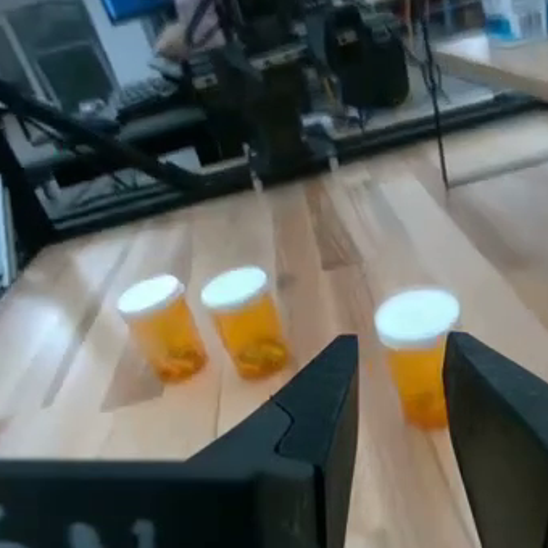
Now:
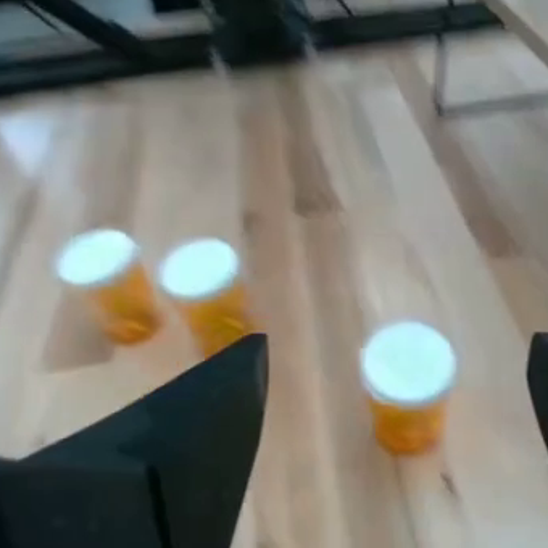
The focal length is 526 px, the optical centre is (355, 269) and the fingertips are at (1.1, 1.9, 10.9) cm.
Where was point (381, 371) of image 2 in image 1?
[392, 325]
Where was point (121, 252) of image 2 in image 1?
[171, 288]
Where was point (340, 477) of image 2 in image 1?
[372, 456]
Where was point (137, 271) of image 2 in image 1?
[185, 309]
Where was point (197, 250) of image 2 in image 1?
[235, 275]
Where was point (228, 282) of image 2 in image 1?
[265, 296]
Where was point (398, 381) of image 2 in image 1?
[408, 328]
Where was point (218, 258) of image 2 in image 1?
[255, 277]
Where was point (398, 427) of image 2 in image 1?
[425, 404]
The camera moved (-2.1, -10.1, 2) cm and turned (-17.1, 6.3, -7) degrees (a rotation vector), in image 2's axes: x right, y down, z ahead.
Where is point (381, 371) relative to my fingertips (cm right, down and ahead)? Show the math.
Match in image 1: (392, 325)
Lens distortion: small
Without the rotation = (392, 325) rotated by (17.1, -6.3, 7) degrees = (336, 167)
Disparity in y = 167 - 371 = -204 px
Pixels from centre = 167 - 269 = -102 px
Depth = (focal length × move down - pixels from centre × move ahead) / disparity = (526 × (-10.1) - (-102) × 2) / (-204) = (-5312.6 - (-204)) / (-204) = -5108.6 / (-204) = 25.0 cm
Right of the camera = (x - centre x) × depth / focal length = (381 - 355) × 25.0 / 526 = 1.2 cm
Down from the camera = (y - centre y) × depth / focal length = (371 - 269) × 25.0 / 526 = 4.8 cm
Offset = (right, down, depth) - fingertips = (1.2, 4.8, 25.0) - (1.1, 1.9, 10.9) = (0.1, 2.9, 14.1) cm
Between the fingers? no
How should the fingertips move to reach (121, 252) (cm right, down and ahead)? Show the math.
Match in image 1: (171, 288)
Lens distortion: small
Without the rotation = (171, 288) rotated by (17.1, -6.3, 7) degrees = (102, 96)
Disparity in y = 96 - 252 = -156 px
Pixels from centre = 96 - 269 = -173 px
Depth = (focal length × move down - pixels from centre × move ahead) / disparity = (526 × (-10.1) - (-173) × 2) / (-156) = (-5312.6 - (-346)) / (-156) = -4966.6 / (-156) = 31.8 cm
Right of the camera ≈ -14.3 cm
Down from the camera ≈ -1.0 cm
Offset = (right, down, depth) - fingertips = (-14.3, -1.0, 31.8) - (1.1, 1.9, 10.9) = (-15.4, -2.9, 20.9) cm
Between the fingers? no
